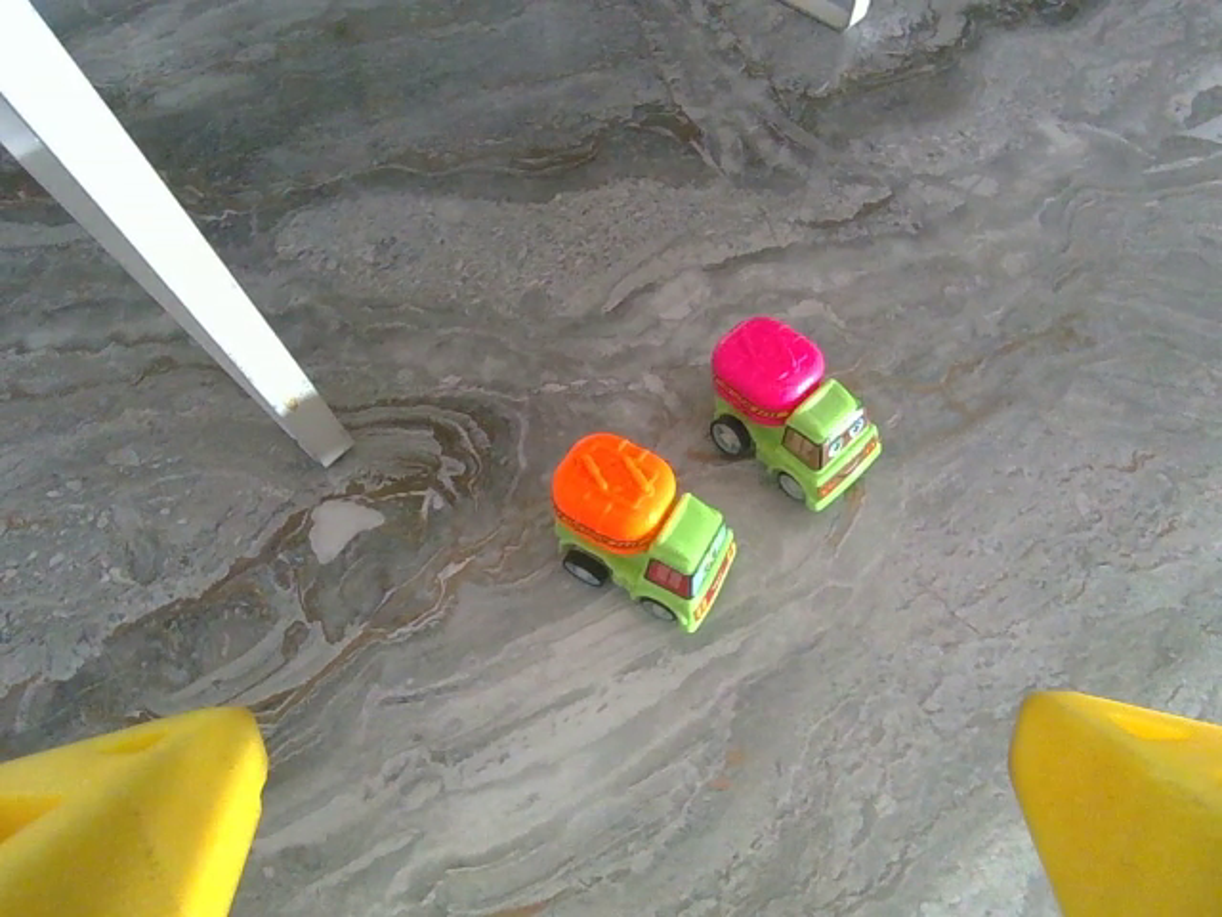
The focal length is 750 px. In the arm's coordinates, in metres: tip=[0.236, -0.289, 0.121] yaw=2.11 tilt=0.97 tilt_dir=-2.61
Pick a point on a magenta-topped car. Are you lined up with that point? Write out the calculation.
Magenta-topped car: at (787, 407)
Going straight down, the gripper lands at: (630, 815)
Offset right in the picture ≈ 0.043 m
Offset up in the picture ≈ 0.097 m
Picture right, in the arm's axes = (cos(yaw), sin(yaw)) = (cos(2.11), sin(2.11)) = (-0.513, 0.858)
Picture up, in the arm's axes = (-sin(yaw), cos(yaw)) = (-0.858, -0.513)
Move = offset right × picture right + offset up × picture up = 0.043 × (-0.513, 0.858) + 0.097 × (-0.858, -0.513) = (-0.105, -0.013) m
New position = tip + move = (0.236, -0.289) + (-0.105, -0.013) = (0.131, -0.302) m
Distance to move = √((-0.105)² + (-0.013)²) = 0.106 m
Lined up (within 0.02 m)? 0.106 ≥ 0.02, so no
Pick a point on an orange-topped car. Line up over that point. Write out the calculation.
Orange-topped car: at (640, 526)
Going straight down, the gripper lands at: (630, 815)
Offset right in the picture ≈ 0.004 m
Offset up in the picture ≈ 0.061 m
Picture right, in the arm's axes = (cos(yaw), sin(yaw)) = (cos(2.11), sin(2.11)) = (-0.513, 0.858)
Picture up, in the arm's axes = (-sin(yaw), cos(yaw)) = (-0.858, -0.513)
Move = offset right × picture right + offset up × picture up = 0.004 × (-0.513, 0.858) + 0.061 × (-0.858, -0.513) = (-0.054, -0.028) m
New position = tip + move = (0.236, -0.289) + (-0.054, -0.028) = (0.182, -0.317) m
Distance to move = √((-0.054)² + (-0.028)²) = 0.061 m
Already lined up (within 0.02 m)? 0.061 ≥ 0.02, so no
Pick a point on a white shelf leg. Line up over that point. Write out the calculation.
White shelf leg: at (163, 249)
Going straight down, the gripper lands at: (630, 815)
Offset right in the picture ≈ -0.092 m
Offset up in the picture ≈ 0.094 m
Picture right, in the arm's axes = (cos(yaw), sin(yaw)) = (cos(2.11), sin(2.11)) = (-0.513, 0.858)
Picture up, in the arm's axes = (-sin(yaw), cos(yaw)) = (-0.858, -0.513)
Move = offset right × picture right + offset up × picture up = -0.092 × (-0.513, 0.858) + 0.094 × (-0.858, -0.513) = (-0.033, -0.127) m
New position = tip + move = (0.236, -0.289) + (-0.033, -0.127) = (0.203, -0.416) m
Distance to move = √((-0.033)² + (-0.127)²) = 0.131 m
Already lined up (within 0.02 m)? 0.131 ≥ 0.02, so no
